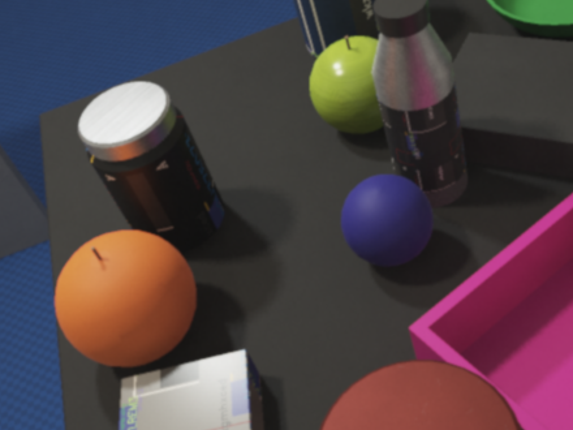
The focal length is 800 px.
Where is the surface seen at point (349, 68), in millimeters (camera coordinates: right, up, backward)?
(43, 100, -550)

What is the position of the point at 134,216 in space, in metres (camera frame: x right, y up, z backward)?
(-0.099, -0.001, -0.530)

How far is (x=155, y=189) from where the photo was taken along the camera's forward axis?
509mm

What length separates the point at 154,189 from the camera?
50.9cm

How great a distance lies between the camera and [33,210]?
1.96 meters

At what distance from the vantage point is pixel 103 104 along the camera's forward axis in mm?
513

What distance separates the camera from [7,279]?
6.492 feet

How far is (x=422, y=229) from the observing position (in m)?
0.47

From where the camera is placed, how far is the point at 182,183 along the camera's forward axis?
0.52 meters

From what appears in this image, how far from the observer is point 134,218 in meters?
0.53
